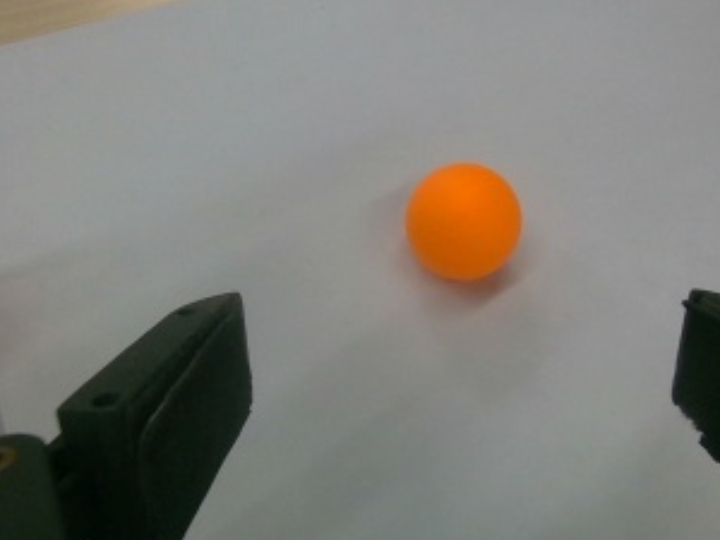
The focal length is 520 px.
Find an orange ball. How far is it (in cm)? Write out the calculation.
Pixel: (464, 217)
Edges: (406, 222), (522, 222)
Size in pixels = 522 − 406 = 116 px
Physical size ≈ 3.8 cm
Depth = focal length × physical size ÷ size in pixels = 520 × 3.8 ÷ 116 = 17.0 cm
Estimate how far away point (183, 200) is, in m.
0.199
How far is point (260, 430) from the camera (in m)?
0.159
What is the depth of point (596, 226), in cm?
21.1
